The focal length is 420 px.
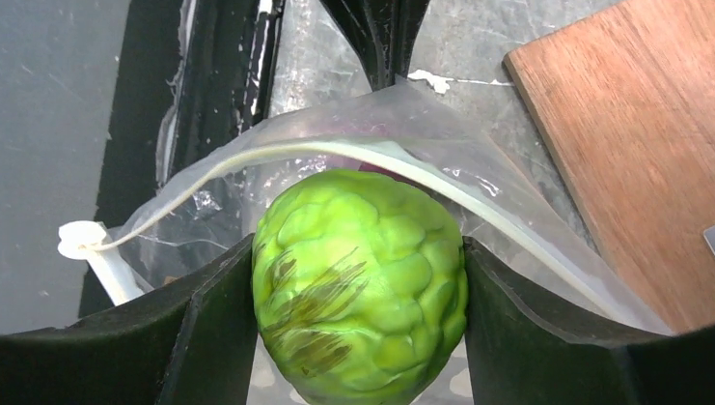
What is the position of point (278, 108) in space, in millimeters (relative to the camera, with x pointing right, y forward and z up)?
(-61, 328, 73)

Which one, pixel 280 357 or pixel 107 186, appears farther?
pixel 107 186

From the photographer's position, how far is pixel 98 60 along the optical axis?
344 millimetres

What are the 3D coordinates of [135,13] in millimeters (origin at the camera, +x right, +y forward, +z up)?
(-179, 343, 153)

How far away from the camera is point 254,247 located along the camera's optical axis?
124 mm

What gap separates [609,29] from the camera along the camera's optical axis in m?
0.289

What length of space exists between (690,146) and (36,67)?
504 millimetres

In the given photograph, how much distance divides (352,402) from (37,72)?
38.9 cm

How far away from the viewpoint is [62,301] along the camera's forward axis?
0.330 metres

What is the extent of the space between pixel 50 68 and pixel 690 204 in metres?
0.496

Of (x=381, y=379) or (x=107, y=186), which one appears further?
(x=107, y=186)

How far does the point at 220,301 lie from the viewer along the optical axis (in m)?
0.101

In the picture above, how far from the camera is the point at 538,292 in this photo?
92 millimetres

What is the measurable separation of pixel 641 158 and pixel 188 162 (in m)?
0.332

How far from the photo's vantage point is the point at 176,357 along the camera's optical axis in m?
0.080

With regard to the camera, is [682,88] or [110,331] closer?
[110,331]

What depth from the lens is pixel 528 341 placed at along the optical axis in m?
0.074
